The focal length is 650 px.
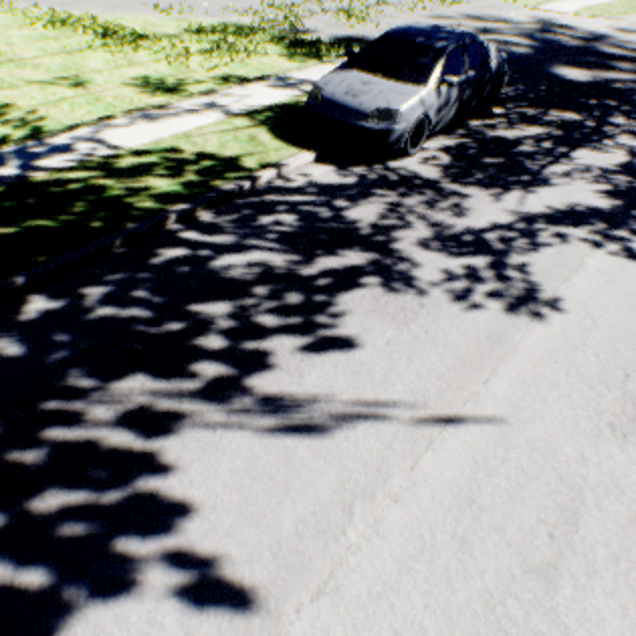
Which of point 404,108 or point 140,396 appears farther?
point 404,108

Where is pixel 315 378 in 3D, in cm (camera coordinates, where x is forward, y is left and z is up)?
(601, 1, -54)

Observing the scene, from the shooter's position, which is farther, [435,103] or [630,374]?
[435,103]

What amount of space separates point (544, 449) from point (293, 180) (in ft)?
18.4

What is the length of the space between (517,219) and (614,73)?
1030cm

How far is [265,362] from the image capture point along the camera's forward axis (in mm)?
6150

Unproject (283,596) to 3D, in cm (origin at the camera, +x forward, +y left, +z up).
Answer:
(432, 21, -177)

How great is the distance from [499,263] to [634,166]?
494 centimetres

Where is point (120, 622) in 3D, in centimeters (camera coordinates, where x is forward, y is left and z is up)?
(413, 119, -183)

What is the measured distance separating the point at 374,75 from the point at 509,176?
282cm

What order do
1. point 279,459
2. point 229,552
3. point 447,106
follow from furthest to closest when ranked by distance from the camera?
point 447,106 → point 279,459 → point 229,552

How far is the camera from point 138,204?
27.3 feet

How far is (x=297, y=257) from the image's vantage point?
25.4ft

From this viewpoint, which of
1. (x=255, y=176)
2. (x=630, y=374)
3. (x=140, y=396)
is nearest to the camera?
(x=140, y=396)

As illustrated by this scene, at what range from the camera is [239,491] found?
495 cm

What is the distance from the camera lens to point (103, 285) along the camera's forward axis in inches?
276

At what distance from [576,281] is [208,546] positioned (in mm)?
5376

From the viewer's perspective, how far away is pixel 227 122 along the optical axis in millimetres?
11000

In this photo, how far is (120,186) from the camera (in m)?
8.69

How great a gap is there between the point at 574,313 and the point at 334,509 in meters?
3.86

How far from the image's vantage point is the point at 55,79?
12.5 m

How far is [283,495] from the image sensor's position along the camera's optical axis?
495 cm

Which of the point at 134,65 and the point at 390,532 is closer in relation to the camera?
the point at 390,532
